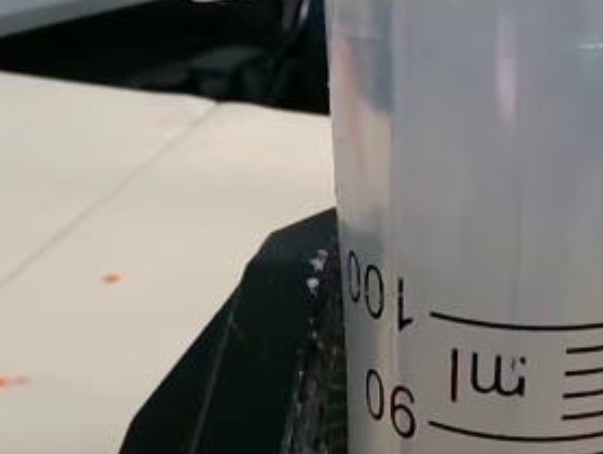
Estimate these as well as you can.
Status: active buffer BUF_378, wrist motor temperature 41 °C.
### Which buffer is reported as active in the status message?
The active buffer is reported as BUF_378.

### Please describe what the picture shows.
The picture shows a translucent container with upside-down millilitre markings beside a dark angular object, with a pale surface bearing small orange spots on the left.

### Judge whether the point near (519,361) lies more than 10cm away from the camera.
no

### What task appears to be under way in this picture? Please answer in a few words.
Handling a measuring container

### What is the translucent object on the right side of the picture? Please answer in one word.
Container

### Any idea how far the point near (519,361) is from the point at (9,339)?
35.3cm

